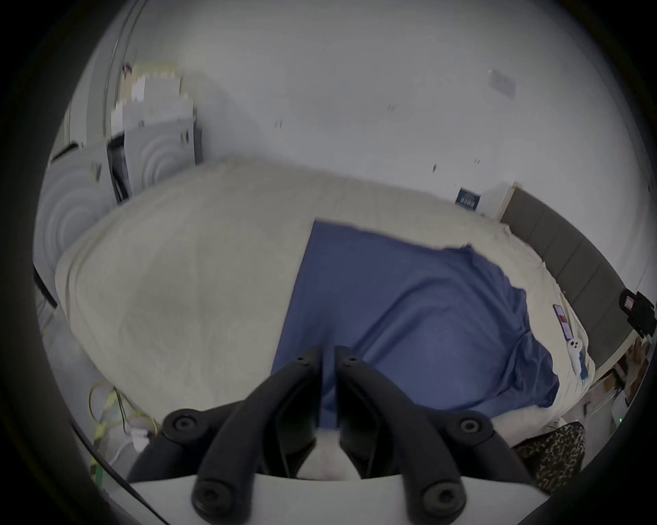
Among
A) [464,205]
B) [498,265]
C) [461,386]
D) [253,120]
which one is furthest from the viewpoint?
[464,205]

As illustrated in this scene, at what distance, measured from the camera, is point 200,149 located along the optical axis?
107.9 centimetres

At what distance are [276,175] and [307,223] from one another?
49.0 centimetres

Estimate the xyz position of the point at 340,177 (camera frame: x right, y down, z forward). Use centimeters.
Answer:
(6.1, -44.1, 93.9)

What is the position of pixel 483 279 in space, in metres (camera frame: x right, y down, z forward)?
(0.408, 0.043, 0.407)

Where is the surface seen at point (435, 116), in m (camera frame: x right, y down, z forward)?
(0.608, -0.840, 0.783)

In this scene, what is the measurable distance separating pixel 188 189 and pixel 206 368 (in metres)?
0.713

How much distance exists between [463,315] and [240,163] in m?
1.202

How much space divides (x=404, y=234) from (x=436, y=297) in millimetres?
239

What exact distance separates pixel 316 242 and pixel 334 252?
0.051 metres

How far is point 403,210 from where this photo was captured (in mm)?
695

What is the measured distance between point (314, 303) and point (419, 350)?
0.603 feet

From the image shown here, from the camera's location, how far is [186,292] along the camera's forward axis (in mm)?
272

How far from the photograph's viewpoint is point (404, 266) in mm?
412

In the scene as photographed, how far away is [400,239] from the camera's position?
20.07 inches

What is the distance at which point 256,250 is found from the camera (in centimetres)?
38.4

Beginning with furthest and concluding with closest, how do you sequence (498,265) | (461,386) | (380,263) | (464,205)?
(464,205), (498,265), (380,263), (461,386)

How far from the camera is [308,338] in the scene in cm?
25.6

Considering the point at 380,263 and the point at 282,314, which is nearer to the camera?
the point at 282,314

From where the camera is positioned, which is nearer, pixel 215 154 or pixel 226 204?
pixel 226 204

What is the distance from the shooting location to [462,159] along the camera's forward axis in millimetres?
898

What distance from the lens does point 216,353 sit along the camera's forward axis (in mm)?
211
